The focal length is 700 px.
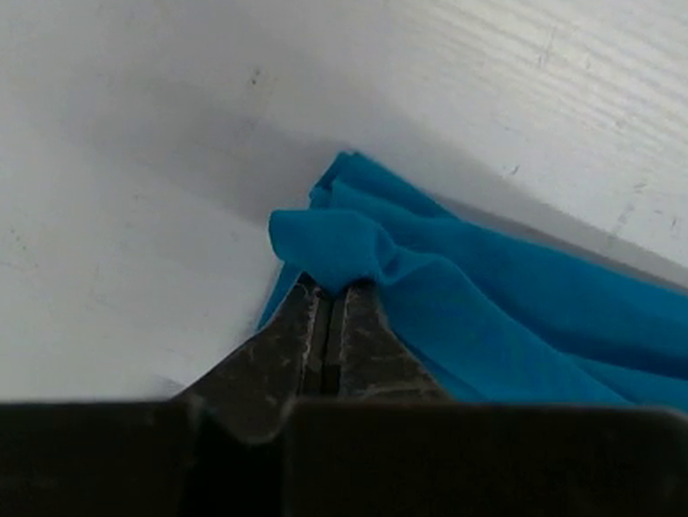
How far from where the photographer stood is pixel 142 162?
194 millimetres

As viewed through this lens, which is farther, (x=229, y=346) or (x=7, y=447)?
(x=229, y=346)

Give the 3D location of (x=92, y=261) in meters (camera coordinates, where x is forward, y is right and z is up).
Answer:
(0.206, -0.073, -0.001)

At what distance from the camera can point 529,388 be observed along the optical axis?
19.6 cm

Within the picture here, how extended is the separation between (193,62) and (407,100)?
58 mm

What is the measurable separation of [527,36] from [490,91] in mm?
17

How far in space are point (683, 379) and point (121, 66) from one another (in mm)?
184

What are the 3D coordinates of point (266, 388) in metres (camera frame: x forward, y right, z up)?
(0.086, -0.009, -0.016)

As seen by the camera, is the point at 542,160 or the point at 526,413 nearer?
the point at 526,413

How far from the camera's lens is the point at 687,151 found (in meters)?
0.19

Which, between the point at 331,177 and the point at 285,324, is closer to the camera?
the point at 285,324

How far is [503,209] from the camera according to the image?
194 millimetres

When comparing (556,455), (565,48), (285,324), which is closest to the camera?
(556,455)

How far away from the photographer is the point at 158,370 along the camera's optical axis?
217mm

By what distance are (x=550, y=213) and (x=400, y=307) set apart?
51 millimetres

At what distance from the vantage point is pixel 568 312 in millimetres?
196

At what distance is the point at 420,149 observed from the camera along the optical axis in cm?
18.9

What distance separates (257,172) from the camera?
194mm

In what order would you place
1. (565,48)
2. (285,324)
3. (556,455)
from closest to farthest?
(556,455) → (285,324) → (565,48)

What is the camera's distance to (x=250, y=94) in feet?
0.61

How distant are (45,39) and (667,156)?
17.2 centimetres

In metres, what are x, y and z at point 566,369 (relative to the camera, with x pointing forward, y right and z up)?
(0.196, 0.063, -0.031)
